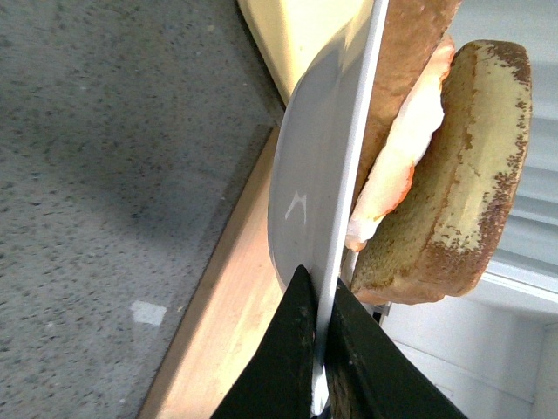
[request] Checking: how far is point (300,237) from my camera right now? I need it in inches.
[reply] Roughly 4.2 in from the viewpoint.
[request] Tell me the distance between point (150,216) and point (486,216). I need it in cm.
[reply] Looks like 16.4 cm.
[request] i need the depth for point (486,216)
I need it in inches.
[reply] Approximately 4.5 in.
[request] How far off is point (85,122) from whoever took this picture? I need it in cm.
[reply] It's about 14.9 cm away.
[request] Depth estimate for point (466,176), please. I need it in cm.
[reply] About 11.7 cm from the camera.
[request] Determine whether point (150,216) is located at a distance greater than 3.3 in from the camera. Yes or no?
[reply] yes
